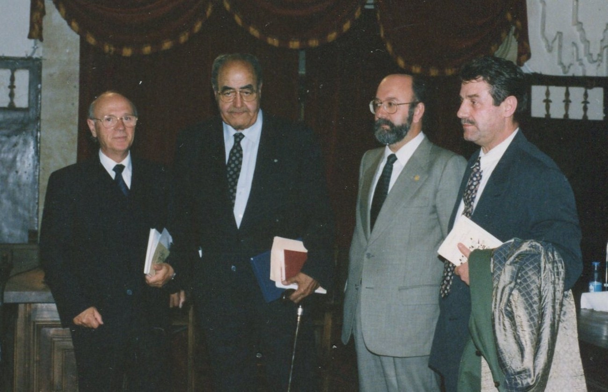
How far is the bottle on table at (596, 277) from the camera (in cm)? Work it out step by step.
Endpoints: (595, 261), (595, 292)
Real span: about 14.6 cm
Apparent span = 292 - 261 = 31 px
Focal length: about 630 px
Depth = focal length * real span / apparent span = 630 * 14.6 / 31 = 296.7 cm
